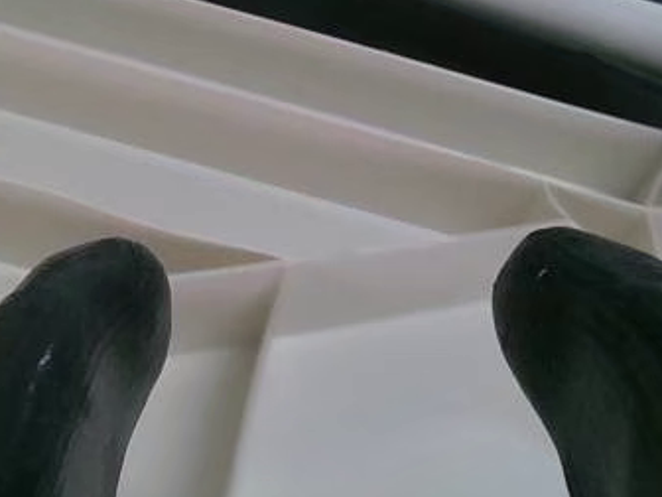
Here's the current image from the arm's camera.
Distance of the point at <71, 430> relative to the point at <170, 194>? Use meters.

About 0.155 m.

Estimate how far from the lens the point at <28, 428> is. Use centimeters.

About 6.0 cm.

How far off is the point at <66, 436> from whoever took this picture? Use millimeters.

About 63 mm.

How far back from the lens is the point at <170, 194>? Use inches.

About 8.5 in.

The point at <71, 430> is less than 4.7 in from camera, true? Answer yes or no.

Yes.

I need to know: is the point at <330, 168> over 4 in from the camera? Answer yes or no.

Yes.

